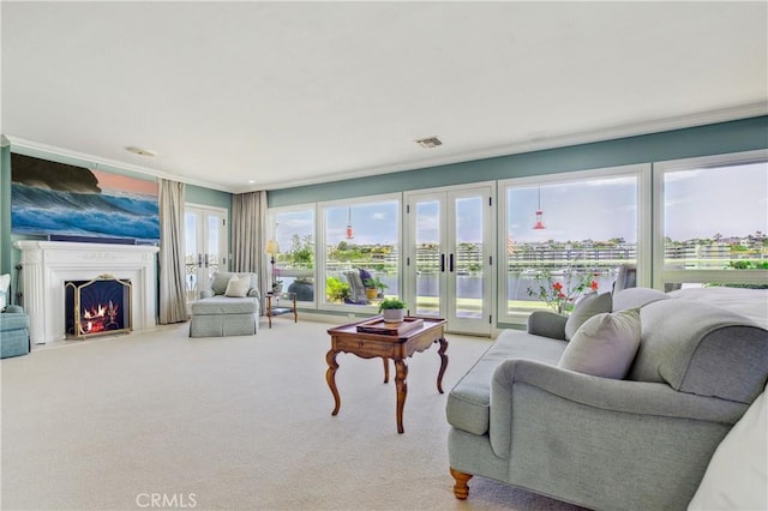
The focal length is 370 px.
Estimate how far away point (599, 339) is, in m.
1.454
